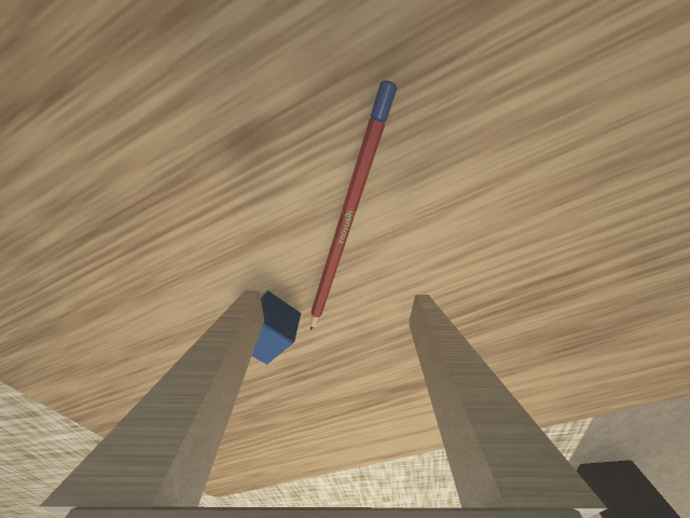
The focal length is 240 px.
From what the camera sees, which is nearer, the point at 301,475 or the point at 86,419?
the point at 86,419

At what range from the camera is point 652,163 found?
119 millimetres

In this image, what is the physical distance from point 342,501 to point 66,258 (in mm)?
409

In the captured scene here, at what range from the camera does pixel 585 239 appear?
13.9cm

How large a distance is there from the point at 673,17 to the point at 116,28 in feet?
0.709

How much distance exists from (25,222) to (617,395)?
44.2cm

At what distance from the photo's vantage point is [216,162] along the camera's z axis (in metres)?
0.118

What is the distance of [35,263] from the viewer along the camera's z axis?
0.146 m

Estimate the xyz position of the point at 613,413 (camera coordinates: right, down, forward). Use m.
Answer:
(1.835, 1.055, 1.653)

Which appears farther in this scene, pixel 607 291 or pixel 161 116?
pixel 607 291

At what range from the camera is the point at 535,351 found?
18.4cm

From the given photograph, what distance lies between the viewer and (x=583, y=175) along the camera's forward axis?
122 millimetres

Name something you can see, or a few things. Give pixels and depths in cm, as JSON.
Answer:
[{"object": "pencil", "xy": [355, 192], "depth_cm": 11.9}, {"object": "cube", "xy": [275, 328], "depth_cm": 13.8}]

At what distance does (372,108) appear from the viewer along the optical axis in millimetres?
108

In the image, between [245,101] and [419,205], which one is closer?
[245,101]

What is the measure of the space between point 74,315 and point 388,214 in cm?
22.0

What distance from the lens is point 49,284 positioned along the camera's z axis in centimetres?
15.3

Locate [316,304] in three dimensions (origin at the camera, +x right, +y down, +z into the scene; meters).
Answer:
(-0.018, 0.029, 0.153)
